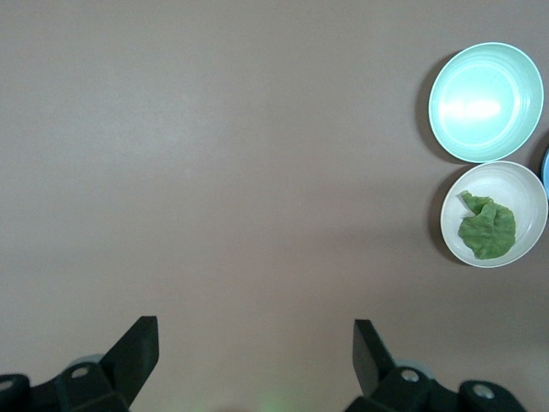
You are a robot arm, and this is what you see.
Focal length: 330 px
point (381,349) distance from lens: 12.1 cm
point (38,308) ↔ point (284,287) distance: 47.6 cm
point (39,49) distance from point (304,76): 45.1 cm
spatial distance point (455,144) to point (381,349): 56.8 cm
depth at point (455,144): 58.8 cm
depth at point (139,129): 58.1 cm
